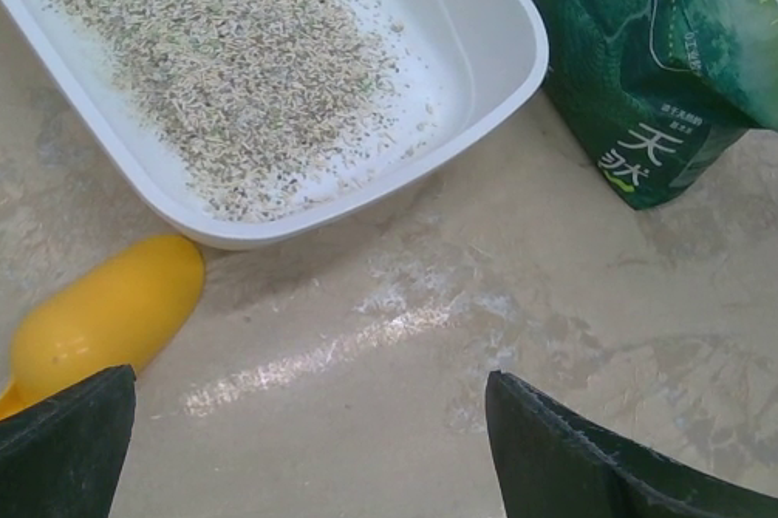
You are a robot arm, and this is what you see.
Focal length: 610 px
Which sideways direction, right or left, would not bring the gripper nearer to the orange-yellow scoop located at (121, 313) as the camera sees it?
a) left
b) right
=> b
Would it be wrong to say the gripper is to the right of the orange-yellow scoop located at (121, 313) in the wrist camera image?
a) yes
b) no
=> b
